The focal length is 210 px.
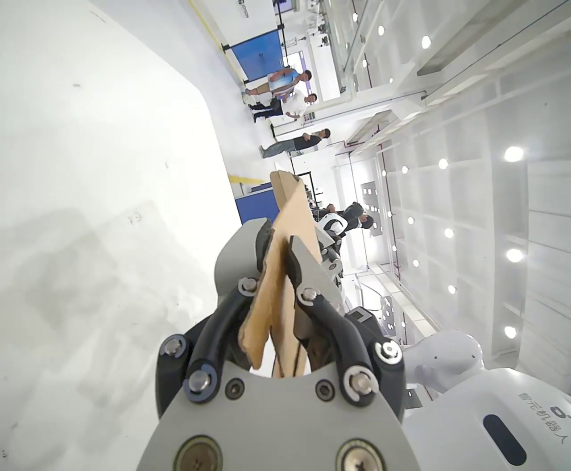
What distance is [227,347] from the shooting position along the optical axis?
72 millimetres

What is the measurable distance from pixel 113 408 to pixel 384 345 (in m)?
0.27

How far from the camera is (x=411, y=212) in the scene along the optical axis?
6161 mm

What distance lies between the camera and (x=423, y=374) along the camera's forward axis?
1.465 feet

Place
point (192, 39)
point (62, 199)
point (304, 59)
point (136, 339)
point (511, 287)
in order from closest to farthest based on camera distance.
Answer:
point (62, 199) → point (136, 339) → point (192, 39) → point (511, 287) → point (304, 59)

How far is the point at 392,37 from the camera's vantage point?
4502mm

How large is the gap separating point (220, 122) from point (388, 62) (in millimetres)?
4885

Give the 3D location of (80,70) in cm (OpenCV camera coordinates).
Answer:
(-23.8, -20.5, 23.1)

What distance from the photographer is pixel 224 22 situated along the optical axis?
311.7 centimetres

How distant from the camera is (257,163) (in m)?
4.28

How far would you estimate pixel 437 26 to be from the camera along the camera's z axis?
3.44 meters

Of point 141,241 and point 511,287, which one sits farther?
point 511,287

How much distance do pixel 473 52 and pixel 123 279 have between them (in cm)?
587.1

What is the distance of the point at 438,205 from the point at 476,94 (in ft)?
8.02

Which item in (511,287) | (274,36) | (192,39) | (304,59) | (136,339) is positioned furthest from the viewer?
(304,59)

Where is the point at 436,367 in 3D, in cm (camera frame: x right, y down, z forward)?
(33.1, 26.5, 42.5)

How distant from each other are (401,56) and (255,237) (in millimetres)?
6619

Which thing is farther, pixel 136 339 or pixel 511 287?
pixel 511 287

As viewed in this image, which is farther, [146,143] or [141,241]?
[146,143]

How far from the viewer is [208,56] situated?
282.7cm

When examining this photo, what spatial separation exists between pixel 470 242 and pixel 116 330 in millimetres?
6262

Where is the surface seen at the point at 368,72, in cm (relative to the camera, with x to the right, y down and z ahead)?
(249.1, -463.9, 561.5)

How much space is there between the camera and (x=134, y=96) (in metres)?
0.32
